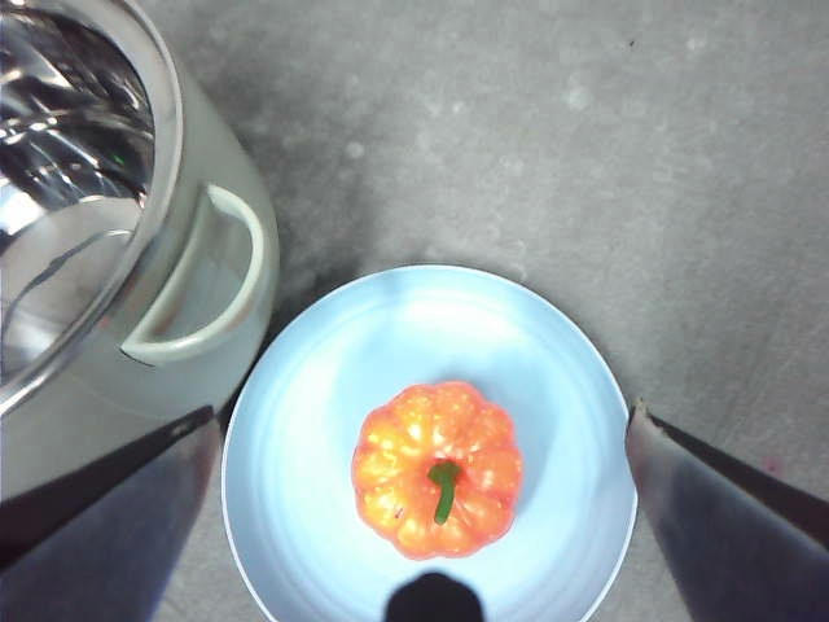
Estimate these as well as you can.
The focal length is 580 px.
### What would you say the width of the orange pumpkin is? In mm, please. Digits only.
73

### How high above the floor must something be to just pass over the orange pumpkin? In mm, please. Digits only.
60

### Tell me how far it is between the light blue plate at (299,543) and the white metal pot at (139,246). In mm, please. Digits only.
170

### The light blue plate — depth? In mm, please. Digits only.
296

